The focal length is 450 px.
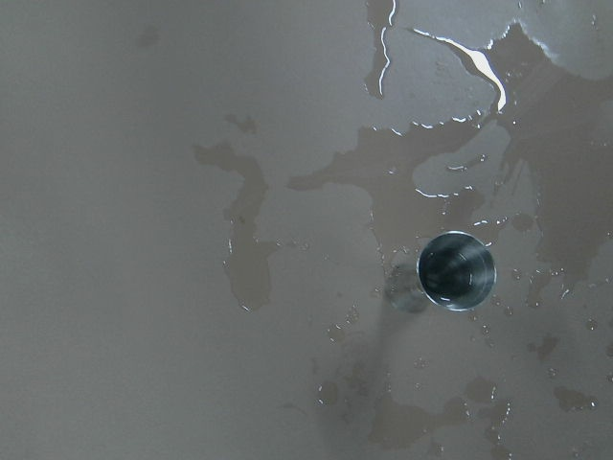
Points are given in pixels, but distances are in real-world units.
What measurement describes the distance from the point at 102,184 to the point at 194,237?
0.316 feet

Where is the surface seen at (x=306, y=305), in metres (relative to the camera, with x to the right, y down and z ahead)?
(-0.001, 0.061, 0.372)

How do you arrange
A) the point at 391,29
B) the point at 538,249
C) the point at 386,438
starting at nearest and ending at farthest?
the point at 386,438 < the point at 538,249 < the point at 391,29

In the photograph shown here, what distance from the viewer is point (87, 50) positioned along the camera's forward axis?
1.370 ft

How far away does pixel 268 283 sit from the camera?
376mm

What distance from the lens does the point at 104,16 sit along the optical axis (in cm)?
42.5

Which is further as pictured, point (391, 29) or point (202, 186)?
point (391, 29)

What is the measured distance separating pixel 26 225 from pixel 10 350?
10.4 centimetres

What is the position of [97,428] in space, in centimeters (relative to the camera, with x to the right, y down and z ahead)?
(-16.6, 15.5, 35.1)

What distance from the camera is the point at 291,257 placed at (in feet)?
1.247

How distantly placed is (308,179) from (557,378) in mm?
264

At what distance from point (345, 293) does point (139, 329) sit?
6.80 inches

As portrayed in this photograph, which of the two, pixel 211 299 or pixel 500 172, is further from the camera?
pixel 500 172

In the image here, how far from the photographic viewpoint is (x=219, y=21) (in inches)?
16.72

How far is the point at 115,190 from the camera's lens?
391 millimetres

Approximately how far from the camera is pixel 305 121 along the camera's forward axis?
0.406 m

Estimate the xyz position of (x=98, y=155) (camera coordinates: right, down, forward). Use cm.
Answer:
(-18.6, -6.9, 39.7)

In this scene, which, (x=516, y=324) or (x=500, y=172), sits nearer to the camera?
(x=516, y=324)

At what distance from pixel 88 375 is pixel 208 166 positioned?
19.9 cm

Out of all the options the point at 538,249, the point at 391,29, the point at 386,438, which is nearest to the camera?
the point at 386,438

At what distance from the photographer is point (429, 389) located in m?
0.361

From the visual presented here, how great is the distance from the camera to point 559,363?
1.200 ft

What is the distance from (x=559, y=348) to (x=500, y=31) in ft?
0.969
